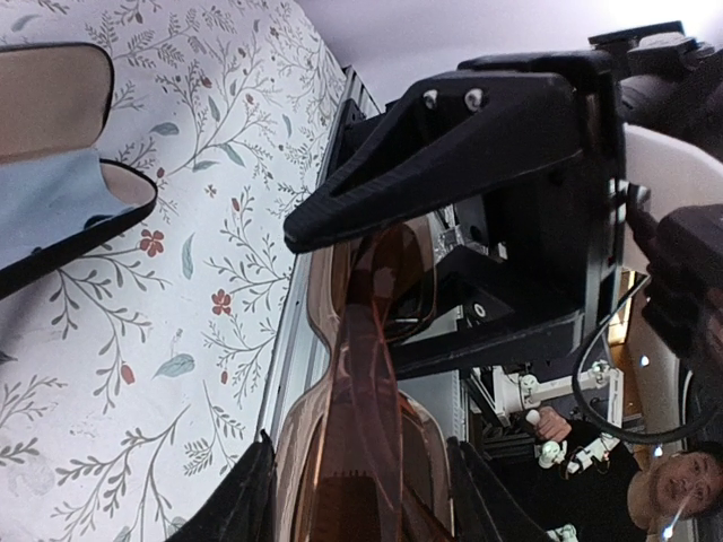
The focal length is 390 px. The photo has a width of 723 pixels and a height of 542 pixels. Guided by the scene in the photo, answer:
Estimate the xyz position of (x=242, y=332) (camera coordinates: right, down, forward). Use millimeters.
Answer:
(-79, 46, 254)

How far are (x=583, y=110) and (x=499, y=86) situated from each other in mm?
24

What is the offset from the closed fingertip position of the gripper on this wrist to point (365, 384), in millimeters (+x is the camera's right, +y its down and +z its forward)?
(2, -20, 5)

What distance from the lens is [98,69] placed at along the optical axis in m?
0.14

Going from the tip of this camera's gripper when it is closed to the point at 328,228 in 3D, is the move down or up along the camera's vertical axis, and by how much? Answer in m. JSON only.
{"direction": "up", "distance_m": 0.061}

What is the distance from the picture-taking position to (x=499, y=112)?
0.274 ft

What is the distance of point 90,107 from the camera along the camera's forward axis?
0.493ft

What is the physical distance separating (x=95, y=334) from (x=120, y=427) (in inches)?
1.88

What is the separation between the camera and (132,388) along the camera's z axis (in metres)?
0.17

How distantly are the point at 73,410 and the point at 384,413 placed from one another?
0.15m

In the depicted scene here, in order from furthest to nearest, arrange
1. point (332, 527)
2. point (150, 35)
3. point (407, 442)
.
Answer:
point (150, 35) → point (407, 442) → point (332, 527)

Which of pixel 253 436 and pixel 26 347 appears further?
pixel 253 436

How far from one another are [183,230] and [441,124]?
0.586ft

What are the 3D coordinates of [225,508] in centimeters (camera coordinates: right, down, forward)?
(-2.5, 4.7, 6.1)

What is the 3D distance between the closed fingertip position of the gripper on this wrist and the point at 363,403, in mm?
17

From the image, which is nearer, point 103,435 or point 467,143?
point 467,143

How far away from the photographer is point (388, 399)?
3.73 inches

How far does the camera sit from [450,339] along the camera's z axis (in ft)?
0.40

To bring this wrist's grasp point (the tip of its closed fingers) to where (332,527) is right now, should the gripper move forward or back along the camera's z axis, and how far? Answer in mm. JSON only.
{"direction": "back", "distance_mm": 26}

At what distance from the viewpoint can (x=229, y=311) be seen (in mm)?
249

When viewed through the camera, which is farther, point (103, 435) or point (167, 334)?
point (167, 334)

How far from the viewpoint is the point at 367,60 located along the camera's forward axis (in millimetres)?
608

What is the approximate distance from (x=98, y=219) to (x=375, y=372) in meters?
0.12

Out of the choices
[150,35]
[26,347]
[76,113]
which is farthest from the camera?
[150,35]

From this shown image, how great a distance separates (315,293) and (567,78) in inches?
4.07

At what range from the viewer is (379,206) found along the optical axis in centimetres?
9.1

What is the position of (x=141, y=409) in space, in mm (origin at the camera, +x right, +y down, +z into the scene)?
(-112, 75, 169)
